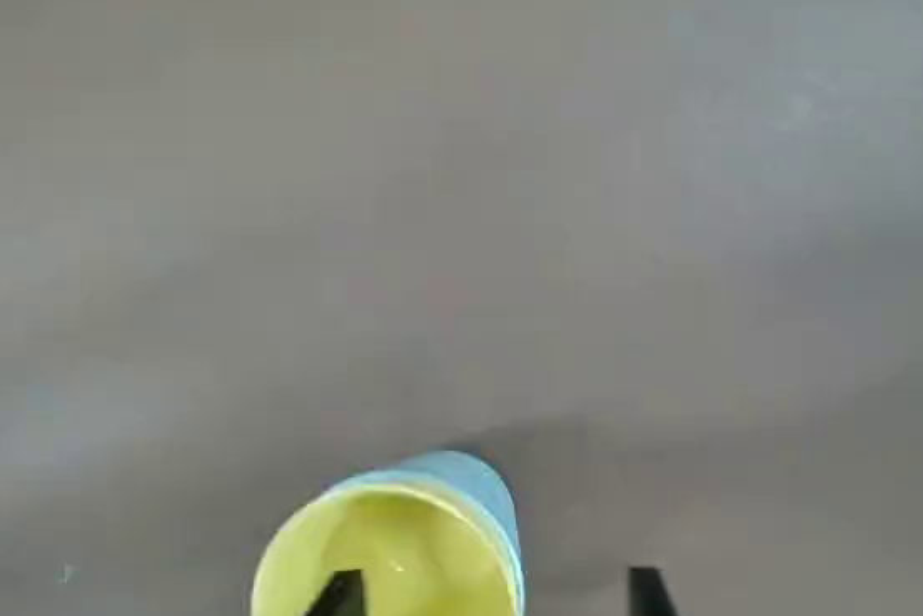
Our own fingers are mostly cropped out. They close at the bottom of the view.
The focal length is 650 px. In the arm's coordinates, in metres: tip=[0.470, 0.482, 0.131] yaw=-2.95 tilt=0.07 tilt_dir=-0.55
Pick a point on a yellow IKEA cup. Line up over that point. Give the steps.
Yellow IKEA cup: at (399, 600)
Going straight down, the gripper lands at: (510, 551)
Offset right in the image ≈ -0.043 m
Offset up in the image ≈ -0.033 m
Image right, in the arm's axes = (cos(yaw), sin(yaw)) = (cos(-2.95), sin(-2.95)) = (-0.982, -0.190)
Image up, in the arm's axes = (-sin(yaw), cos(yaw)) = (0.190, -0.982)
Move = offset right × image right + offset up × image up = -0.043 × (-0.982, -0.190) + (-0.033) × (0.190, -0.982) = (0.036, 0.041) m
Goal = tip + move = (0.470, 0.482) + (0.036, 0.041) = (0.506, 0.523) m
Distance to move = √(0.036² + 0.041²) = 0.055 m
Lined up already (within 0.02 m)? 0.055 ≥ 0.02, so no
